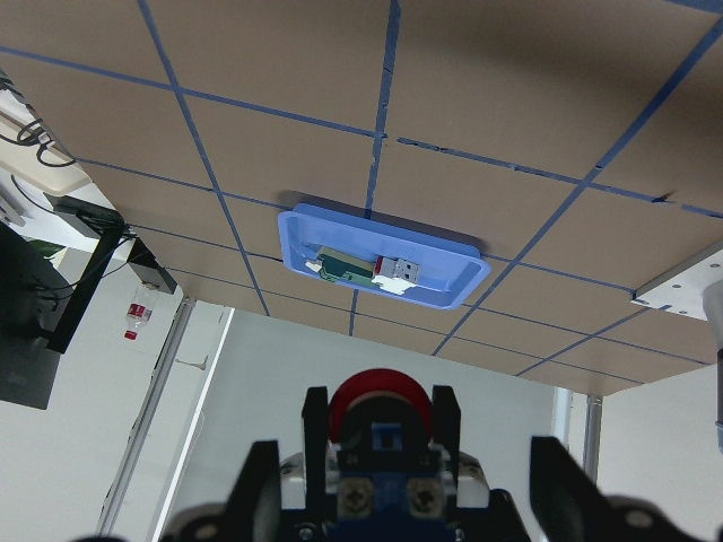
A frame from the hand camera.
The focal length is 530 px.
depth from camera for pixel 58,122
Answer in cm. 73.8 cm
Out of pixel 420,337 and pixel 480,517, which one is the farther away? pixel 420,337
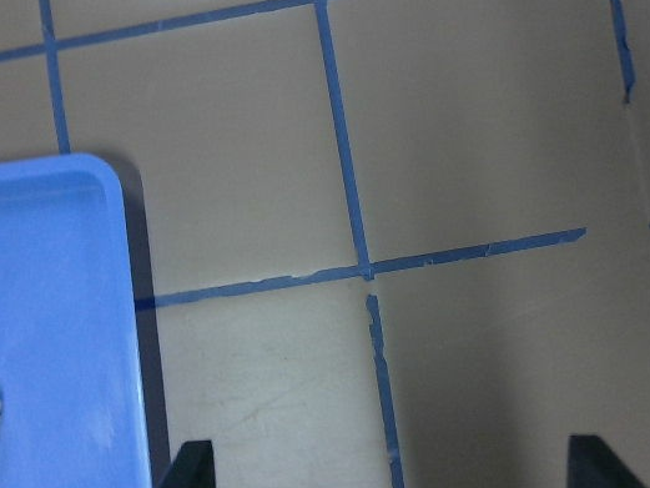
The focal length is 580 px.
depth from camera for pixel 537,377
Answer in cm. 47.2 cm
